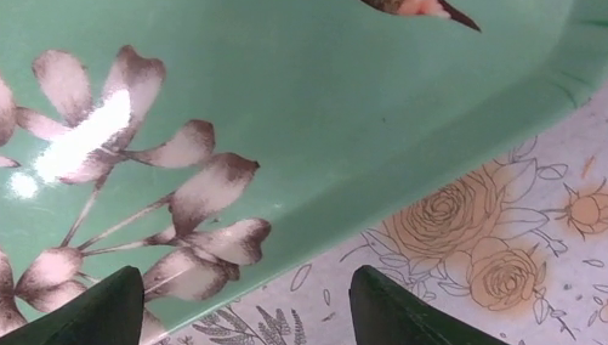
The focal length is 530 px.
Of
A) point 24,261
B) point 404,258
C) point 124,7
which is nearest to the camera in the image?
point 124,7

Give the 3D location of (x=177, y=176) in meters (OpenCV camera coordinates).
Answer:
(-0.043, 0.001, 0.173)

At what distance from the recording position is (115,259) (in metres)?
0.180

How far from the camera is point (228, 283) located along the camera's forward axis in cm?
17.4

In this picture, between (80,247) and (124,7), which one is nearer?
(124,7)

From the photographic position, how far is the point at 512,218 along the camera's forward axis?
7.85 inches

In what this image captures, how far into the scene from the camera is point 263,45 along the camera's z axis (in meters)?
0.164

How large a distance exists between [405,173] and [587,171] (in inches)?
2.76

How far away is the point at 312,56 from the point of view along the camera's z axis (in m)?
0.167

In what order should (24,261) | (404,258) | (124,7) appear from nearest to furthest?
(124,7), (24,261), (404,258)

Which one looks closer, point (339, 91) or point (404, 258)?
point (339, 91)

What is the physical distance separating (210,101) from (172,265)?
0.061 m

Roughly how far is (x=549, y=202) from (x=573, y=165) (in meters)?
0.015

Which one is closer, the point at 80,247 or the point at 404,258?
the point at 80,247

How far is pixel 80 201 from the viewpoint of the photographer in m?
0.171

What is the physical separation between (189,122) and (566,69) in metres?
0.118

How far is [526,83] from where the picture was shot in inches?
6.97

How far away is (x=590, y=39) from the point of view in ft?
0.555

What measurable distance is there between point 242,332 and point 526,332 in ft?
0.376

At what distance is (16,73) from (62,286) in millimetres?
76

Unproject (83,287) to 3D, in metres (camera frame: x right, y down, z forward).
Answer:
(-0.080, 0.042, 0.181)

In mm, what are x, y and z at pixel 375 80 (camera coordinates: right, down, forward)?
(22, -29, 173)

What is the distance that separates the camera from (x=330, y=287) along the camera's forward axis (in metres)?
0.199
